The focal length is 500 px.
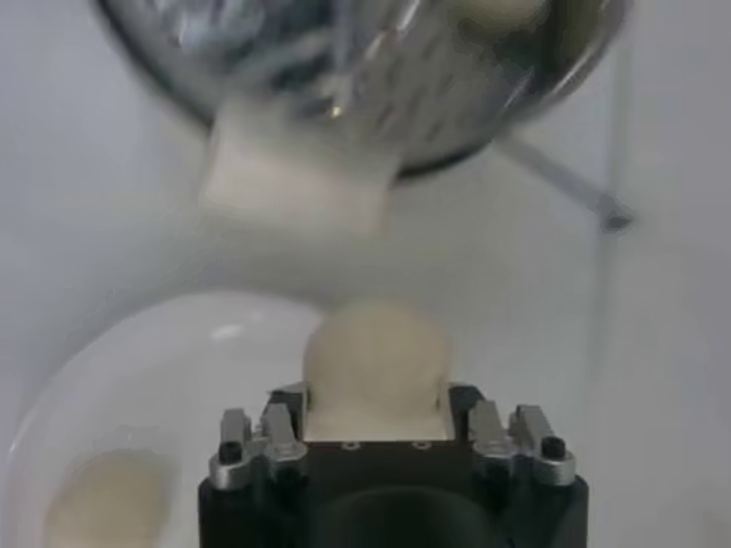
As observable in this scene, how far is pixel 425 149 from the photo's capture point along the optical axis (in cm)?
27.5

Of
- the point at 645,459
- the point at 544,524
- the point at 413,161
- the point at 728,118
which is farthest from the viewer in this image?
the point at 728,118

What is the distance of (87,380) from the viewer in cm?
34.9

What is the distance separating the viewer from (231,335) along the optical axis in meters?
0.38

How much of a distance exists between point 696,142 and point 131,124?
575 millimetres

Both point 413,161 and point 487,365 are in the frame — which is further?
point 487,365

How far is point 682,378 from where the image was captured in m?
0.53

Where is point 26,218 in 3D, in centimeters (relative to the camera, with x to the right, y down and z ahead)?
(-25.0, -4.1, 35.5)

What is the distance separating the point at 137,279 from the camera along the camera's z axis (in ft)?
1.23

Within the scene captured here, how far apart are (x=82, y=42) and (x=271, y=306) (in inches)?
9.87

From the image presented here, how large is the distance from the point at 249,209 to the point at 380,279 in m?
0.23

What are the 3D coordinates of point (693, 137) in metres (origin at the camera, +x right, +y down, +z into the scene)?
(0.361, -0.150, 0.551)

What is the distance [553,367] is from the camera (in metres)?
0.48

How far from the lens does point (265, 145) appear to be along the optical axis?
0.708 feet

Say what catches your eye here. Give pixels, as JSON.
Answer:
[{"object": "bun", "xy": [374, 361]}]

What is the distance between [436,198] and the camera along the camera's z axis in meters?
0.46

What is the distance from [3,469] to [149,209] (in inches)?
8.37

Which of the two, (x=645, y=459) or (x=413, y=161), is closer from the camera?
(x=413, y=161)
